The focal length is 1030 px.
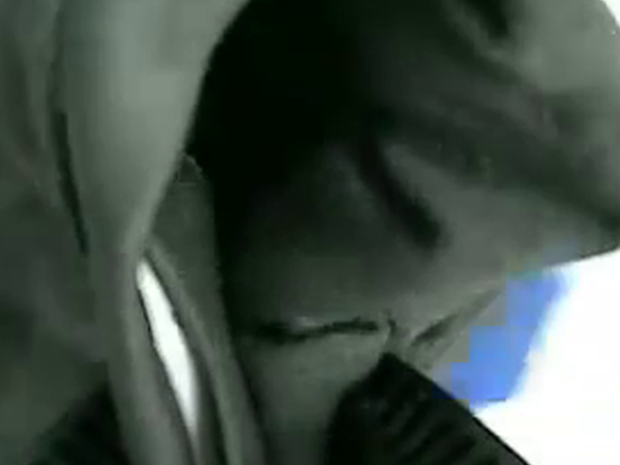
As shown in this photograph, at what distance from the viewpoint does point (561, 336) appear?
31.1 cm

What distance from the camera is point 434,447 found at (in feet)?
0.36

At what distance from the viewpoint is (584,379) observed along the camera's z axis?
308mm

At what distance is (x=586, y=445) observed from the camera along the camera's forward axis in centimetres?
30.6

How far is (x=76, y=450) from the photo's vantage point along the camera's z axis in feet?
0.35

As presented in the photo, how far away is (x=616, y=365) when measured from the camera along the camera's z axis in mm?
306
